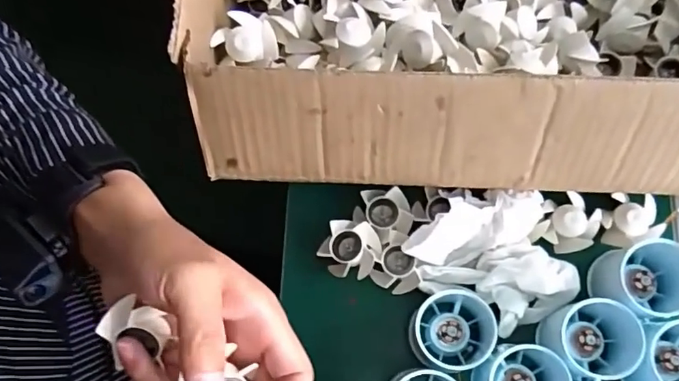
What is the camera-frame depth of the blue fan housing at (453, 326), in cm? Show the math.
Edge pixels: (409, 331), (498, 331)
Physical size across the view ≈ 6.3 cm
Apparent size = 498 - 409 = 89 px
Focal length ≈ 520 px
Distance from the camera = focal length · physical size / apparent size = 520 · 6.3 / 89 = 36.8 cm
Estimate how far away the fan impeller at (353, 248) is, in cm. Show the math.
Edge pixels: (318, 249), (382, 249)
Physical size across the view ≈ 4.7 cm
Apparent size = 382 - 318 = 64 px
Distance from the camera = focal length · physical size / apparent size = 520 · 4.7 / 64 = 38.2 cm
